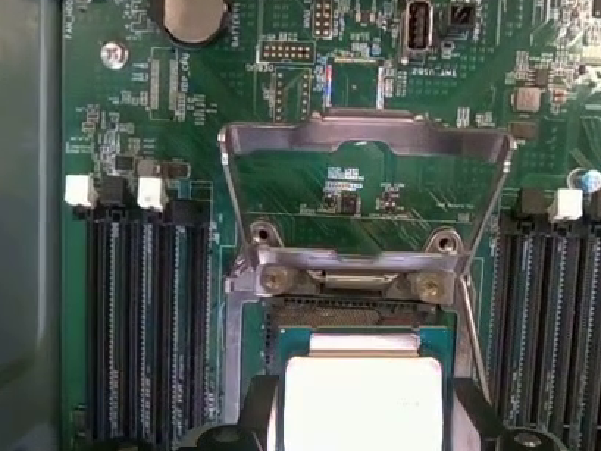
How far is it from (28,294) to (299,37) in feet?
0.357

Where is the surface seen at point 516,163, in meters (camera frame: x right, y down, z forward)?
(0.064, -0.018, 0.170)

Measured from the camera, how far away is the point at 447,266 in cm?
17.1

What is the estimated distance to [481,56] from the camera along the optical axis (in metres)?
0.168

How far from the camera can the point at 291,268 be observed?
17.1 cm

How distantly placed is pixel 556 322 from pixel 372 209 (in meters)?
0.064

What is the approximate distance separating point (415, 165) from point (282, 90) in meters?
0.045

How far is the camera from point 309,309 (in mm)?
172

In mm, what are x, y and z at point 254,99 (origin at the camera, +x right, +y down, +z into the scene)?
(-13, -38, 173)

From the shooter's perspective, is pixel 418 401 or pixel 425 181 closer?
pixel 418 401

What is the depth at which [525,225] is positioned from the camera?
15.8cm

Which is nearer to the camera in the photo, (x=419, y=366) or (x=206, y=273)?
(x=419, y=366)

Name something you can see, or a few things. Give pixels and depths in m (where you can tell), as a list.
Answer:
- cpu cover [363,137]
- thin metal lever [476,350]: 0.171 m
- coin battery [194,8]: 0.166 m

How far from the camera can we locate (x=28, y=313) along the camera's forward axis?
16.9 centimetres

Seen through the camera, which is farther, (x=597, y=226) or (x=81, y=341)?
(x=81, y=341)

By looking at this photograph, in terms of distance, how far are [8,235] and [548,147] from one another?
0.155 meters

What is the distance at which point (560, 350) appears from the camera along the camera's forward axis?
0.171 m

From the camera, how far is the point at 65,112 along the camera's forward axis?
0.177 m
